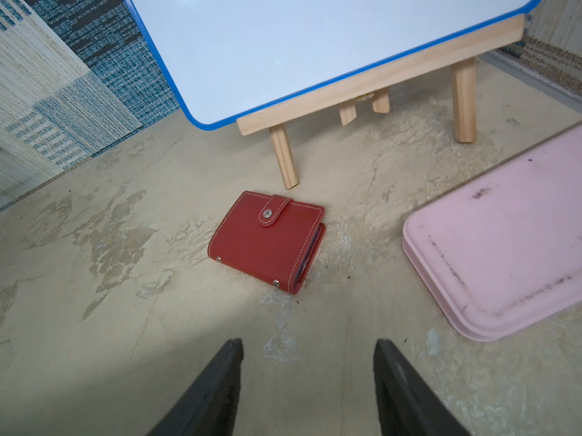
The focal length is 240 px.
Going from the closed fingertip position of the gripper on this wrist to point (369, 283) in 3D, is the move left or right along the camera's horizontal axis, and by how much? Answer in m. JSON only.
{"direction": "right", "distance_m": 0.058}

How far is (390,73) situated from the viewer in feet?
0.604

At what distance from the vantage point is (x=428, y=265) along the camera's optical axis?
6.41 inches

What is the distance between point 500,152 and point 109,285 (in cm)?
44.6

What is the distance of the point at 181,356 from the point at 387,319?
184mm

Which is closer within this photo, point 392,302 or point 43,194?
point 392,302

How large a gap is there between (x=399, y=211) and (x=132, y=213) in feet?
1.196

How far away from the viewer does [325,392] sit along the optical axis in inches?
6.85

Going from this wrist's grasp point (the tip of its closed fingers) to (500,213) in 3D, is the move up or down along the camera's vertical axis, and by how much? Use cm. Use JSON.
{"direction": "up", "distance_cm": 5.3}

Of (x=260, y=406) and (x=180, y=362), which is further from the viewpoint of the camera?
(x=180, y=362)

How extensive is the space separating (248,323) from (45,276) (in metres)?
0.350

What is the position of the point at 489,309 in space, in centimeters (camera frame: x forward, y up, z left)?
(13.7, -5.0, -11.7)

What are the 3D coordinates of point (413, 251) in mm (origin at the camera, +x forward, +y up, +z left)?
(173, -23, -89)

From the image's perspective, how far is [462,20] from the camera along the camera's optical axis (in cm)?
17.2

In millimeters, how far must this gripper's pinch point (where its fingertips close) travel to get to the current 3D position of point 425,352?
114

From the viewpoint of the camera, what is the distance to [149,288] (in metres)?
0.288

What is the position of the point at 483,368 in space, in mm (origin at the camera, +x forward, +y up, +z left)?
(147, -89, -122)

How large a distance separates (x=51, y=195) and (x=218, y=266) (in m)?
0.466

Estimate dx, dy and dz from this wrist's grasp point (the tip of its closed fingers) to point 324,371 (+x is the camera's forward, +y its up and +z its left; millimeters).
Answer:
(85, -56, -18)

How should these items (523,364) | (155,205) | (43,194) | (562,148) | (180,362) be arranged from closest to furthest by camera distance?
1. (523,364)
2. (562,148)
3. (180,362)
4. (155,205)
5. (43,194)

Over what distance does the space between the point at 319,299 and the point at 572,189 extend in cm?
19.1

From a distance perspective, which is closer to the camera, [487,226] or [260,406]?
[487,226]

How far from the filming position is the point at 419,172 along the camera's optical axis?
0.231 metres

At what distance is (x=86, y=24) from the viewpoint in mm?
422

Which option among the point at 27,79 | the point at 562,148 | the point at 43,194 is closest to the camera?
the point at 562,148

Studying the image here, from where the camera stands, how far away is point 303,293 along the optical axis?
216mm

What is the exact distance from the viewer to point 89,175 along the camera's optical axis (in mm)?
492
